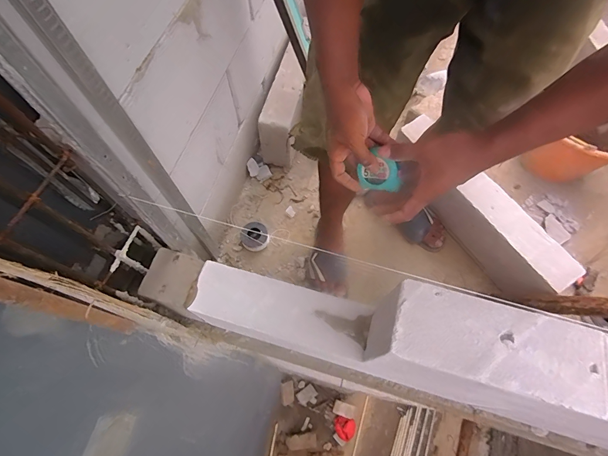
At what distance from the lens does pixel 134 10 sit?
48.6cm

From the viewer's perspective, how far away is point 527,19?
47.2 cm

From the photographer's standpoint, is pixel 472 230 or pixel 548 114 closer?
pixel 548 114

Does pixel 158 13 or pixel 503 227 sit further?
pixel 503 227

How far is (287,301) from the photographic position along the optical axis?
634 mm

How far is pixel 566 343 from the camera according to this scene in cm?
40.5

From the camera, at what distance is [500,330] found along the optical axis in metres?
0.41

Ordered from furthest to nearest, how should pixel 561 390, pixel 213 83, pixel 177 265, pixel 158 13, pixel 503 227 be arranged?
1. pixel 503 227
2. pixel 213 83
3. pixel 177 265
4. pixel 158 13
5. pixel 561 390

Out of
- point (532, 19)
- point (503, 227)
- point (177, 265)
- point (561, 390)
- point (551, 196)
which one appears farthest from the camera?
point (551, 196)

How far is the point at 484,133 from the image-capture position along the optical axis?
41.8cm

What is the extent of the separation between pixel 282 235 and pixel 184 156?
43.9 centimetres

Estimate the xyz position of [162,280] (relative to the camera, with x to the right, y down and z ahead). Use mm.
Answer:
(-273, 101, 639)

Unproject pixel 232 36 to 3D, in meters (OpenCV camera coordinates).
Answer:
(-0.176, -0.469, 0.814)

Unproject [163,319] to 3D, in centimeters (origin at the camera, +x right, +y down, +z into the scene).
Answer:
(-27.6, 17.9, 65.0)

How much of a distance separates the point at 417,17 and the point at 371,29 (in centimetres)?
6.7

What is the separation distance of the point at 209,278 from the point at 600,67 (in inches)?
25.14

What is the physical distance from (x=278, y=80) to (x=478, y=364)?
3.275ft

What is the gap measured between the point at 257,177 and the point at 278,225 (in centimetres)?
20.4

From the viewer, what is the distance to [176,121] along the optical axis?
673 millimetres

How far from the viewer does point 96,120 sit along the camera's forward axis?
467 millimetres

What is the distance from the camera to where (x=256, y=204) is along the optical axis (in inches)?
45.58

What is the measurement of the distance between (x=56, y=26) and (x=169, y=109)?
277 millimetres

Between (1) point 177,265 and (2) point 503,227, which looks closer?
(1) point 177,265
